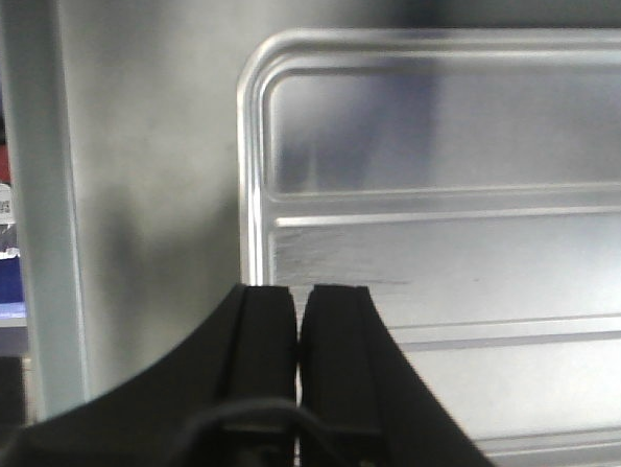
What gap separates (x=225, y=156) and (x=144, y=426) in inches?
4.54

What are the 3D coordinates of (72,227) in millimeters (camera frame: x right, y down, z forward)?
(-77, -2, 166)

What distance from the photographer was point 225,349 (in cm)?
8.5

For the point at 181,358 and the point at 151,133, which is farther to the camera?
the point at 151,133

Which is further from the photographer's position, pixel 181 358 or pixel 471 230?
pixel 471 230

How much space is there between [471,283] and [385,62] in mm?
80

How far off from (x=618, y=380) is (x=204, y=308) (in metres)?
0.15

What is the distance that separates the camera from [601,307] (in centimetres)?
19.4

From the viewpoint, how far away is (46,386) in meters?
0.17

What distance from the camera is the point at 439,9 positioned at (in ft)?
0.53

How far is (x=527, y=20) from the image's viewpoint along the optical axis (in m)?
0.16

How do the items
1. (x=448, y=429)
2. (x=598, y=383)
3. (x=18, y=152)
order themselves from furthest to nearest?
(x=598, y=383) → (x=18, y=152) → (x=448, y=429)

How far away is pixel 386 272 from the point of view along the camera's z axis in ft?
0.58

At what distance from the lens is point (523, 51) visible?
0.17m

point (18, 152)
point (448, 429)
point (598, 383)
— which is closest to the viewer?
point (448, 429)

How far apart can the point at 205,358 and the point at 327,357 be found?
2.0 cm

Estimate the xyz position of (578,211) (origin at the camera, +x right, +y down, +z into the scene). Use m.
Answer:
(0.092, -0.008, 0.182)

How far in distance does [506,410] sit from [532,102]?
109mm

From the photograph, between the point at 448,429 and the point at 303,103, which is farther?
the point at 303,103

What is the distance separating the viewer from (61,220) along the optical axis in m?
0.16

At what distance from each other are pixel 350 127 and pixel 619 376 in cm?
13.8

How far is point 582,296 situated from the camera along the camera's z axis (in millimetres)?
191

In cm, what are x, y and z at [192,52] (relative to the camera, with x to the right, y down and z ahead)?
(-3.7, -5.7, 15.9)
